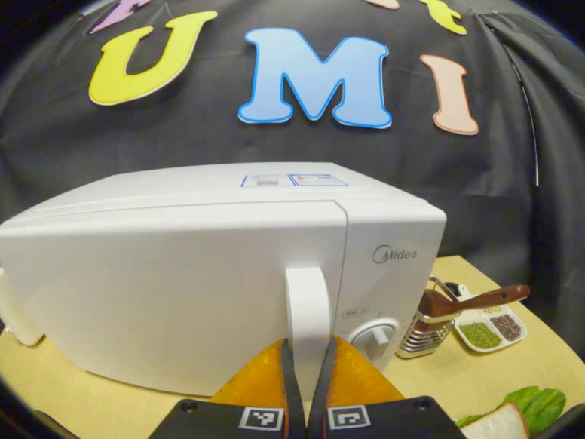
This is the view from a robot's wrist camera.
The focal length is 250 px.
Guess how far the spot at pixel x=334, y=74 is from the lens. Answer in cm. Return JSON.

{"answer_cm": 46.6}

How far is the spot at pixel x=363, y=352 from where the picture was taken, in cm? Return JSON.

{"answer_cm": 16.9}

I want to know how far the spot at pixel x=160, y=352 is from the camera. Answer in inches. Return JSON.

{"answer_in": 6.0}

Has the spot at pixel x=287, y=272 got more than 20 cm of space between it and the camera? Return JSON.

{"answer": false}

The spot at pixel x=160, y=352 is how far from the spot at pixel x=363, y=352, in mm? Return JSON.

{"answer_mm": 175}

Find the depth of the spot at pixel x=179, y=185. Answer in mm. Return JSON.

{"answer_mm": 188}

